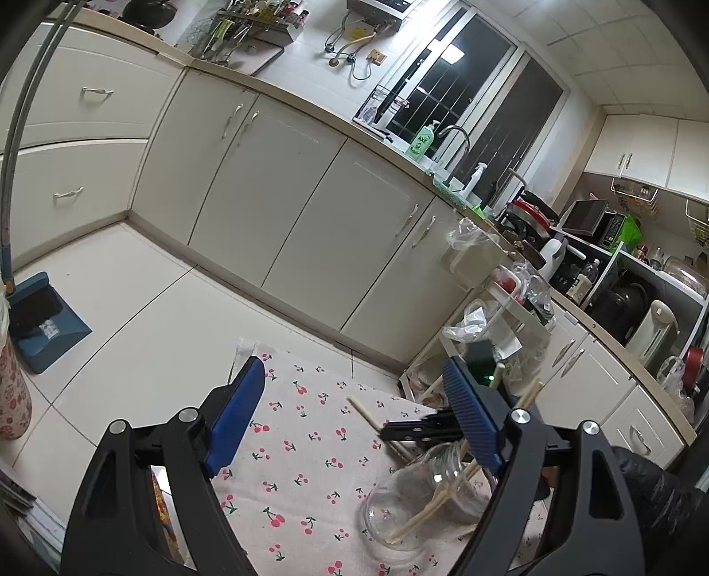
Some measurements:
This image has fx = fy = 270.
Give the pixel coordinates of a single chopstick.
(367, 414)
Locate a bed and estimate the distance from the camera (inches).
Not in the image
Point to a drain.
No drain visible
